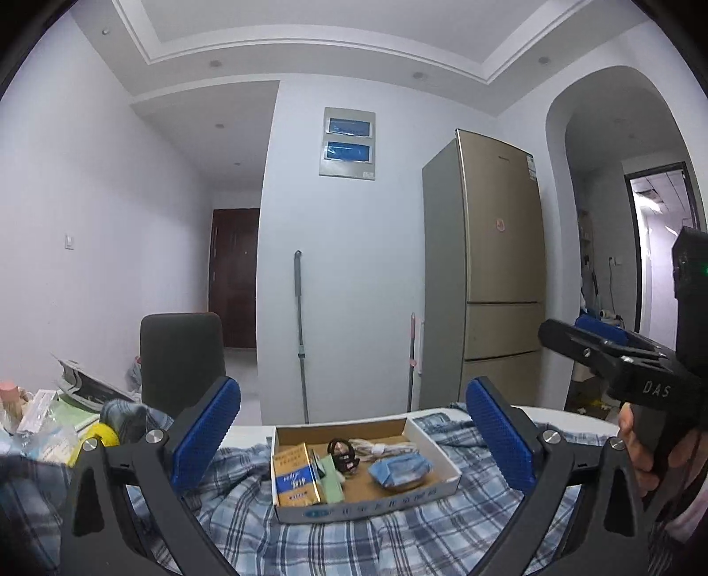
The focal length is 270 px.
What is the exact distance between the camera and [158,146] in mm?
1790

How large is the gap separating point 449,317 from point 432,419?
0.798 m

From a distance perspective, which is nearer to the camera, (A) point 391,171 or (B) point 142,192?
(A) point 391,171

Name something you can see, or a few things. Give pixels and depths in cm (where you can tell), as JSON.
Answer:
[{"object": "blue plaid cloth", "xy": [310, 545]}, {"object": "dark chair", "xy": [182, 355], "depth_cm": 88.8}, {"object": "blue tissue pack", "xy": [401, 471], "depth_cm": 30.6}, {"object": "mop", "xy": [301, 332], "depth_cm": 144.2}, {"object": "gold fridge", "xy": [491, 266], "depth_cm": 109.2}, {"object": "shallow cardboard box", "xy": [436, 450], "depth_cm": 35.7}]

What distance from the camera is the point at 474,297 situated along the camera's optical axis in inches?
42.86

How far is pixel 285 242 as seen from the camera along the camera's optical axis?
56.38 inches

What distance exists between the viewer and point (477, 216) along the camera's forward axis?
1.072 metres

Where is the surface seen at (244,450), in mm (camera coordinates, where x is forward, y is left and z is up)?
(340, 166, -229)

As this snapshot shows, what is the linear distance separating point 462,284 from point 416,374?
70.4 centimetres

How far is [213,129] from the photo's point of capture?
1951 mm

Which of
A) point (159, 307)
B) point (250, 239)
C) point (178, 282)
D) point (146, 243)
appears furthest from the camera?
point (250, 239)

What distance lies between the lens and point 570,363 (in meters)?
1.324

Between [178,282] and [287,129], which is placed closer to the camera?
[287,129]

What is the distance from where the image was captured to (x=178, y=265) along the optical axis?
8.927 ft

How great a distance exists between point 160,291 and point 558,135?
3.722 metres

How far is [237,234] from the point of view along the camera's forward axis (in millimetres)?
3855

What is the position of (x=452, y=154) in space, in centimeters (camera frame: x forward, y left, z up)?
(112.5, -48.1, 69.9)

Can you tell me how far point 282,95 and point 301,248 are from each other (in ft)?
3.496
